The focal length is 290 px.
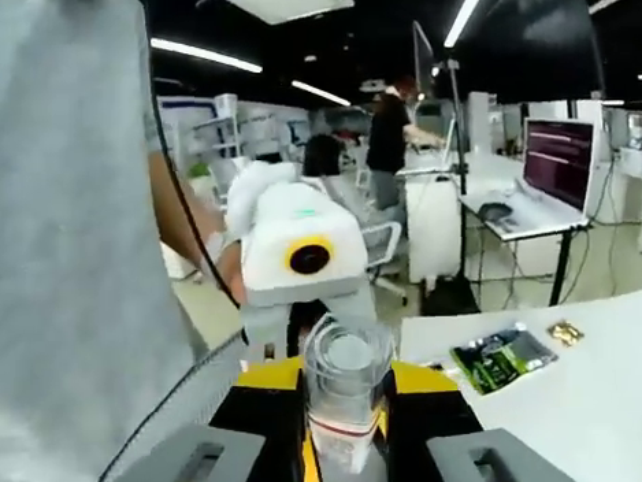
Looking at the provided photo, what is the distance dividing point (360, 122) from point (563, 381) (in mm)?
5327

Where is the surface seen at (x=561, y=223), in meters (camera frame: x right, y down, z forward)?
(0.546, -0.034, 0.493)

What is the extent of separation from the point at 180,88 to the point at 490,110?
5.601 meters

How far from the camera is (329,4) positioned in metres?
2.137

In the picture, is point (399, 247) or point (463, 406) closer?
point (463, 406)

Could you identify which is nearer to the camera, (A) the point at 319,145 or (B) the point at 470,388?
(B) the point at 470,388

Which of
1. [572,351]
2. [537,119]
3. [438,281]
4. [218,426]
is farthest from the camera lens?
[438,281]

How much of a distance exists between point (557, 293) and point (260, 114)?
5.414 metres

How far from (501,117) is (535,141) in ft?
15.317

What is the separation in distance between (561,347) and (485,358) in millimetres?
147

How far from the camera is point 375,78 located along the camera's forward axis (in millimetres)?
4550

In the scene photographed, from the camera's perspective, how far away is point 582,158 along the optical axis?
0.444 m

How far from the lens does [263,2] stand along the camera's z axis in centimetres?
201.9

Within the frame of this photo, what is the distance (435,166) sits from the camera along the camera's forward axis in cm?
130.8

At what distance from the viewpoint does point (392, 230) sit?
1.598 m

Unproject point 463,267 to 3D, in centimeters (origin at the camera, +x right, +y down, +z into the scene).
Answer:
(83.5, 16.4, 156.1)

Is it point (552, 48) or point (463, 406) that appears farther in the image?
point (552, 48)

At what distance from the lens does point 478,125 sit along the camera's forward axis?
4.306 m

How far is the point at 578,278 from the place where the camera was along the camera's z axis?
60.49 inches

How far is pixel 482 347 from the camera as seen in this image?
399 mm

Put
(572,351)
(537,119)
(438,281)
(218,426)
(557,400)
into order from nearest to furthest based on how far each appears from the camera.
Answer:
(218,426), (557,400), (572,351), (537,119), (438,281)

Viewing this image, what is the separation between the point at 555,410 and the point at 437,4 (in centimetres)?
370.1

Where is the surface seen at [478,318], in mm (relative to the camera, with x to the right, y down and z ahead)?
(291, 149, 472)
